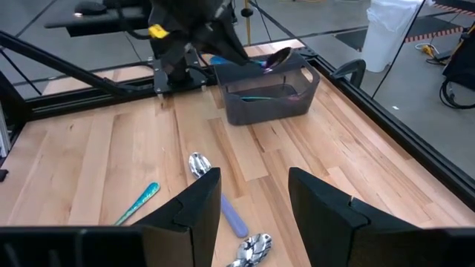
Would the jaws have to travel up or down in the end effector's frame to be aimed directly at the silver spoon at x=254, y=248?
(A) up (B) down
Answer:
(B)
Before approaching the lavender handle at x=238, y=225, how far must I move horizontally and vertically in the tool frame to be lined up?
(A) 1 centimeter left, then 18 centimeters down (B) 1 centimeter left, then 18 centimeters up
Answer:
(A)
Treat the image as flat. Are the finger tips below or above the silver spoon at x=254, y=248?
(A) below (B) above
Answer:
(B)
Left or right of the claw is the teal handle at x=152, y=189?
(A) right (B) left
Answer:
(B)
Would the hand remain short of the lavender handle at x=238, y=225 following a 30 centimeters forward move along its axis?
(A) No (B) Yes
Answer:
(A)
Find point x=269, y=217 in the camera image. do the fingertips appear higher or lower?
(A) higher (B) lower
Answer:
(A)
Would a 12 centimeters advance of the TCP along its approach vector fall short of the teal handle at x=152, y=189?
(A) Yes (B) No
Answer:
(A)
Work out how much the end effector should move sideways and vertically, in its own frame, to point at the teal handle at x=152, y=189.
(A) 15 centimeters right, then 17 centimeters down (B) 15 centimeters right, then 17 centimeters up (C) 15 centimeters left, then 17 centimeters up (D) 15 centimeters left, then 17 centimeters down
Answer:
(D)
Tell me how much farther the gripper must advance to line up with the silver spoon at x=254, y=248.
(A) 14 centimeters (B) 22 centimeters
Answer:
(A)
